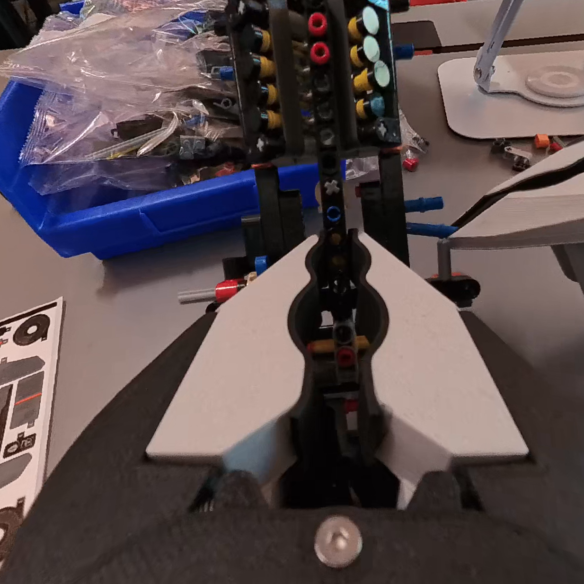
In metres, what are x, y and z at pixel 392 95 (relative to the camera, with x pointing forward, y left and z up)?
(0.117, -0.033, 0.064)

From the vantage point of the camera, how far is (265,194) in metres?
0.145

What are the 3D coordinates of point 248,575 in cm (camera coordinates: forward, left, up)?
(4.9, 0.5, -3.4)

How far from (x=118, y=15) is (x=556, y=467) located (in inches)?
16.44

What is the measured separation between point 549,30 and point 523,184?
0.476 m

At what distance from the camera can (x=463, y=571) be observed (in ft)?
0.149

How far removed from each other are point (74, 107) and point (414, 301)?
0.911ft

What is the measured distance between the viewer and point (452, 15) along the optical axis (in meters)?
0.500

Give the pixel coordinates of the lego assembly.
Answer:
(314, 58)

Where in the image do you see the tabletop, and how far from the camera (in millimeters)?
(9,265), 334 millimeters

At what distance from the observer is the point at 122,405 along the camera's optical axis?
0.077 meters

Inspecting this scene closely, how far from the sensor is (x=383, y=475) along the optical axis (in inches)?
6.10

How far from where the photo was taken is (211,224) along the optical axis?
293mm

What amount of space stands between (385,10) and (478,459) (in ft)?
0.418

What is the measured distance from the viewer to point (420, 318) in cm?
8.9

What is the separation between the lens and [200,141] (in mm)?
273
